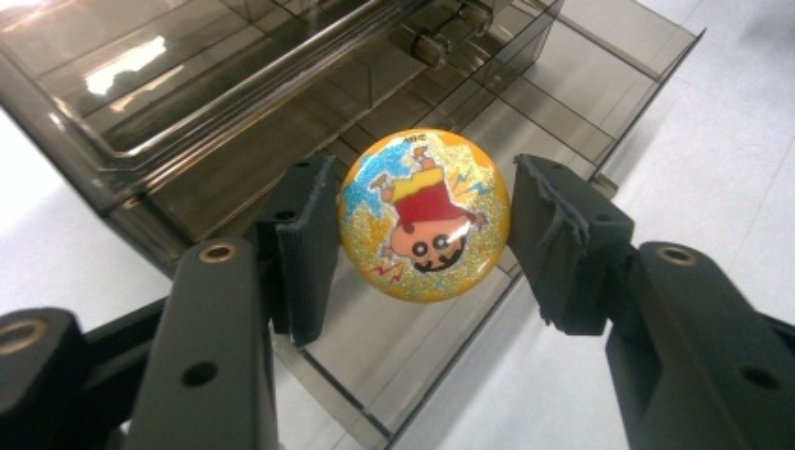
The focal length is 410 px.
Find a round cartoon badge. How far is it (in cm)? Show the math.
Position in the image: (422, 197)
Edges: (424, 130), (424, 300)
Apparent span = 300 - 130 = 170 px
Real span ~ 4.0 cm
Distance = focal length * real span / apparent span = 410 * 4.0 / 170 = 9.6 cm
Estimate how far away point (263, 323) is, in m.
0.064
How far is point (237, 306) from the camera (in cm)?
6.3
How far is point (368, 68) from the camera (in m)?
0.127
